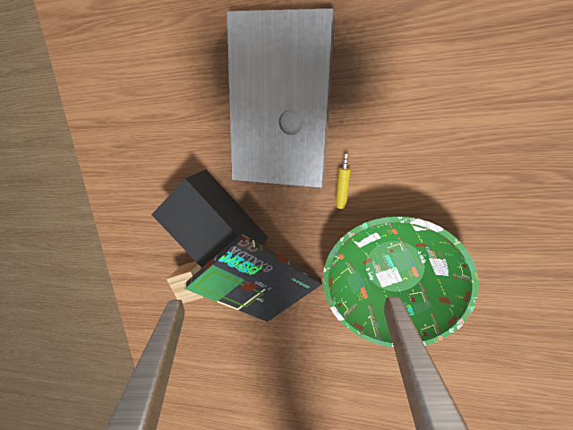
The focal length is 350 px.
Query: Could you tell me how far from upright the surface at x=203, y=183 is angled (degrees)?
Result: ~0°
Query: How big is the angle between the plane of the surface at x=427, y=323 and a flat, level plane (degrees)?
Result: ~53°
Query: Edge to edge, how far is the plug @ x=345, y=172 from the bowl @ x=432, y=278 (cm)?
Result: ~2.8 cm
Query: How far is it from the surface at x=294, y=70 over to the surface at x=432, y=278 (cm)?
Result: ~22.0 cm
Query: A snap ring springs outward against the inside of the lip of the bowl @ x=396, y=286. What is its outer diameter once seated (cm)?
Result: ~11.7 cm
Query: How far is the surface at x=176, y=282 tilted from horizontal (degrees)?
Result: ~0°
